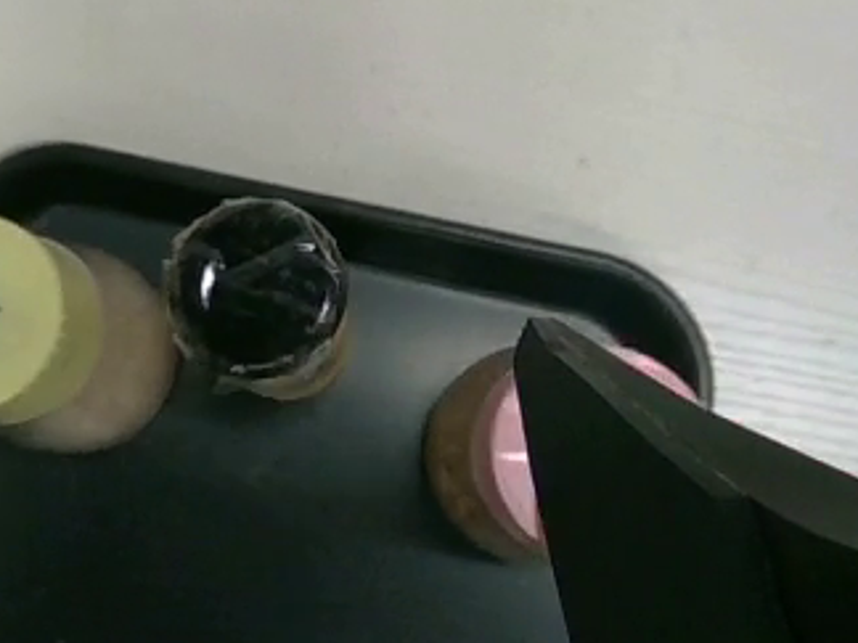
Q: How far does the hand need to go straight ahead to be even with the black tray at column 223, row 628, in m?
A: 0.027 m.
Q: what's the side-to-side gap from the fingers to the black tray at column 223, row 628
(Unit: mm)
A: Left 11 mm.
